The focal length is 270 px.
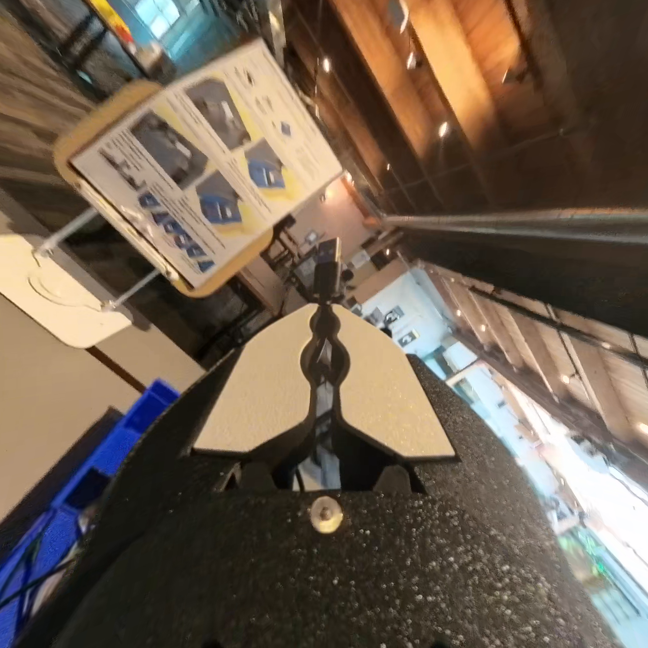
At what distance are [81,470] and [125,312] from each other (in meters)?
0.399

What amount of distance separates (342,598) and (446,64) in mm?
3871

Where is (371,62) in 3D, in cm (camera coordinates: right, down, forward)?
(62.6, -344.7, 359.0)

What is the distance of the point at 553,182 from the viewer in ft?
9.139

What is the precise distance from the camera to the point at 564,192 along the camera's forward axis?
2.753 metres

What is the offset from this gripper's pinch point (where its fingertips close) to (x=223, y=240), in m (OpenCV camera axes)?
(-0.200, -0.155, 0.397)

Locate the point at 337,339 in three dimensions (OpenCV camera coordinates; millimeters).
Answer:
(5, 5, 99)

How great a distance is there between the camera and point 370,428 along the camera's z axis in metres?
0.068

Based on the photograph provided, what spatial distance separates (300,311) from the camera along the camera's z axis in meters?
0.114

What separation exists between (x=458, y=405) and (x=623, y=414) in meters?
6.646

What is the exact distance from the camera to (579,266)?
2.270 m

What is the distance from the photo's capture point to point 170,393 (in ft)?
1.410

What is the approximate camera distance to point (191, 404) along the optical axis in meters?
0.073

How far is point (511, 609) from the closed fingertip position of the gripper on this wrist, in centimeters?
11.9

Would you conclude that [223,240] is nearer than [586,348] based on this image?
Yes

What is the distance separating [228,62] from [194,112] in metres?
0.123

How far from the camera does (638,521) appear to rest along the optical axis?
420.0cm

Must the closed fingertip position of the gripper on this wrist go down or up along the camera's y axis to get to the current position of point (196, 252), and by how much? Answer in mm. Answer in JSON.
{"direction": "up", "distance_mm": 130}

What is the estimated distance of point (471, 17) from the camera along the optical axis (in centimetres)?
243.9

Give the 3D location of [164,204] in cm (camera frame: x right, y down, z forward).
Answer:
(-29.6, -22.1, 50.4)

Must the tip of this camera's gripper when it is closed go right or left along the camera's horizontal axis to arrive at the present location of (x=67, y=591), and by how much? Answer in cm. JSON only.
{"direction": "left", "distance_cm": 4.0}

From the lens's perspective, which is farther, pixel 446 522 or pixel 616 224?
pixel 616 224

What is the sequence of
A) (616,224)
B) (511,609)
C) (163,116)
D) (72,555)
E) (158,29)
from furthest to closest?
(158,29)
(616,224)
(163,116)
(72,555)
(511,609)

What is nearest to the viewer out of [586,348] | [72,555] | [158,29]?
[72,555]

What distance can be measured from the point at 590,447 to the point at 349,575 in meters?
6.682

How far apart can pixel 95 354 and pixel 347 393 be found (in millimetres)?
568

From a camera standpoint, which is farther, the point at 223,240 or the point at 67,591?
the point at 223,240
